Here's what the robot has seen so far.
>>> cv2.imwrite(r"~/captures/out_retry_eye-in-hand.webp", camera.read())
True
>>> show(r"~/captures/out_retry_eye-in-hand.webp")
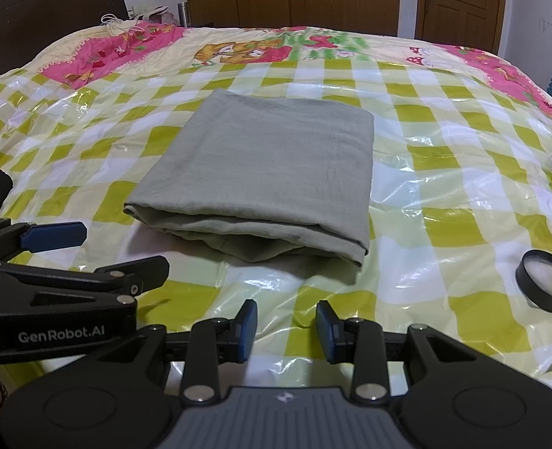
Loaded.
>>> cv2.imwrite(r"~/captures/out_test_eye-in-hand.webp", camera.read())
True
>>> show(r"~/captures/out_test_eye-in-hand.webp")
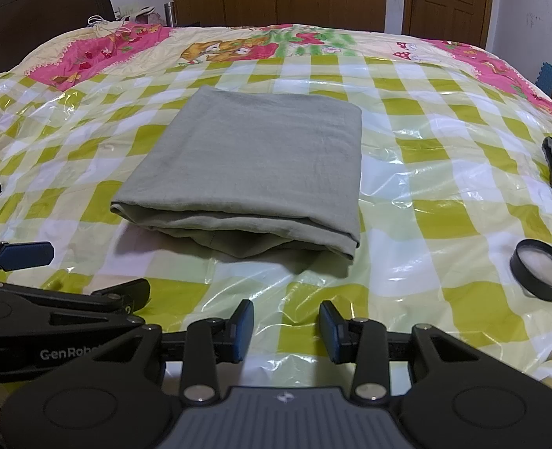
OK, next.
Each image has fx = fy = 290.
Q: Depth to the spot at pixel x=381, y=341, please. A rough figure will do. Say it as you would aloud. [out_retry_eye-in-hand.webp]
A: Eight centimetres
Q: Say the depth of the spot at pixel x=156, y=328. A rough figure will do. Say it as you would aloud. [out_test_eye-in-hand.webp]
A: Eight centimetres
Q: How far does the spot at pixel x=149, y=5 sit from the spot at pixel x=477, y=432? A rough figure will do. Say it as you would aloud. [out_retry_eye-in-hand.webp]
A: Two hundred seven centimetres
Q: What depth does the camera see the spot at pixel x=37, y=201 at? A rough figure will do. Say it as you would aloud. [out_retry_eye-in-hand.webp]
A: Thirty centimetres
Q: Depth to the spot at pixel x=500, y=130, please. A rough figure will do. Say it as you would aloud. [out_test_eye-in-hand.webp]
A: Thirty-three centimetres
